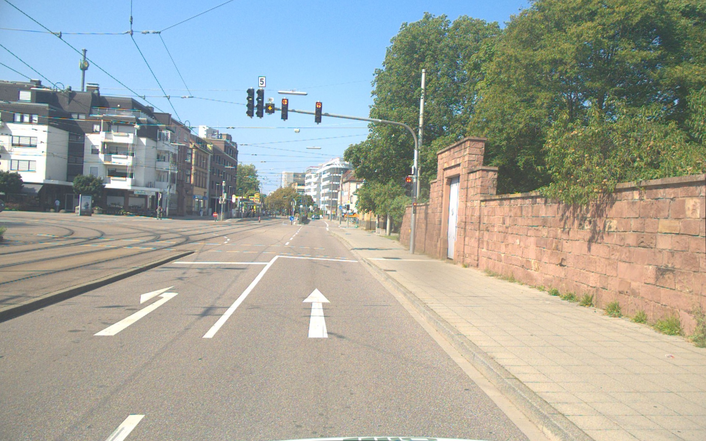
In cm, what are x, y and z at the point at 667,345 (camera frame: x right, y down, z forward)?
(357, 142, 687)

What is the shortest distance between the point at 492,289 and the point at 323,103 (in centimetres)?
1458

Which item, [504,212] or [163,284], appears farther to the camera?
[504,212]

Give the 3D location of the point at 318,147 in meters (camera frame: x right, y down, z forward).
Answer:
(-4.63, -7.63, 68.39)

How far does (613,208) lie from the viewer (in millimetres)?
9544

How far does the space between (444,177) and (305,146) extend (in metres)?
47.0

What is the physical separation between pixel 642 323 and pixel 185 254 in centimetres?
1527

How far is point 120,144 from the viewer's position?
259 ft

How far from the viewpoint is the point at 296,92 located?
34736mm

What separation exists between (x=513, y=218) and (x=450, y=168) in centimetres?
727

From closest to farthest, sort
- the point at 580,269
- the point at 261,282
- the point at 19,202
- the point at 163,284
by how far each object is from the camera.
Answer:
the point at 580,269
the point at 163,284
the point at 261,282
the point at 19,202

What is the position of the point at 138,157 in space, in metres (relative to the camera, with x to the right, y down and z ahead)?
(-29.36, -7.54, 79.16)

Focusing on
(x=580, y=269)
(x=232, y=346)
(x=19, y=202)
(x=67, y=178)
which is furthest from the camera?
(x=67, y=178)

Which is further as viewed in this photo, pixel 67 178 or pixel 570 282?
pixel 67 178

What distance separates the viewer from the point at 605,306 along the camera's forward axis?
945cm

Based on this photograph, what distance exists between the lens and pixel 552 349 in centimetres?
647

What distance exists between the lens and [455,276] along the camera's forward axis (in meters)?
14.3

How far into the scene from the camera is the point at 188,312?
917 cm

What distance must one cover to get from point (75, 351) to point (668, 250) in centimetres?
750

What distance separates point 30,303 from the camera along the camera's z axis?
29.9ft

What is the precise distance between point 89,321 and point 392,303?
4.88 metres

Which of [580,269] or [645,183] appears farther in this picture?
[580,269]

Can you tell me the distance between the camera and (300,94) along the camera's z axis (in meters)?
34.8
